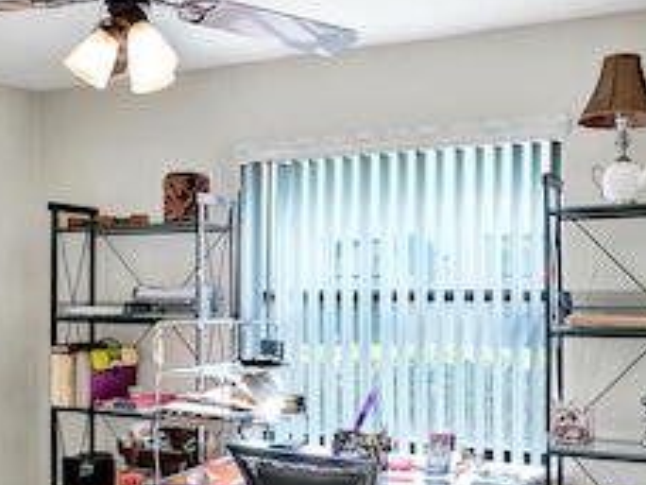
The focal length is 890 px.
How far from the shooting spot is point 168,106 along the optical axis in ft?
13.8

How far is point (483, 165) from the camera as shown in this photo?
3664 millimetres

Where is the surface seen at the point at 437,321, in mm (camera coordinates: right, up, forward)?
(449, -329, 3687)

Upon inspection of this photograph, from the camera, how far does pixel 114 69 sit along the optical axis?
234 centimetres

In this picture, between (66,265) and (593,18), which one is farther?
(66,265)

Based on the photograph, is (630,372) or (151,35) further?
(630,372)

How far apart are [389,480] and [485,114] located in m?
1.47

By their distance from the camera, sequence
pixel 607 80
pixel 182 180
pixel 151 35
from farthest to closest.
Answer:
1. pixel 182 180
2. pixel 607 80
3. pixel 151 35

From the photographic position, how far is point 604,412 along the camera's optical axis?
3.42 m

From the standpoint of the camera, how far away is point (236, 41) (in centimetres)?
363

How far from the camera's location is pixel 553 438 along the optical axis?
3156 mm

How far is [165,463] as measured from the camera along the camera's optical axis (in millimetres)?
3855

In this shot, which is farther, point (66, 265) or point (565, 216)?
point (66, 265)

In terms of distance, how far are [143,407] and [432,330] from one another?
4.20 feet

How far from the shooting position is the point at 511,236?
3.60m

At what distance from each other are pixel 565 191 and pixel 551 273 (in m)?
0.41

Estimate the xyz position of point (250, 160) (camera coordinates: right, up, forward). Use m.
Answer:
(-0.33, 0.36, 4.00)

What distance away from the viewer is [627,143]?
129 inches

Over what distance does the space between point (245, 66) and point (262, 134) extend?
327mm

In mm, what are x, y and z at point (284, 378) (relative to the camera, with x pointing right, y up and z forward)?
(-178, -603, 3902)

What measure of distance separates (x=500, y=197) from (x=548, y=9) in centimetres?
70

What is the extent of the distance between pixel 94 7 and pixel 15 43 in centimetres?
60

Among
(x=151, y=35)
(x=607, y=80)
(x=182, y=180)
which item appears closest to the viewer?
(x=151, y=35)
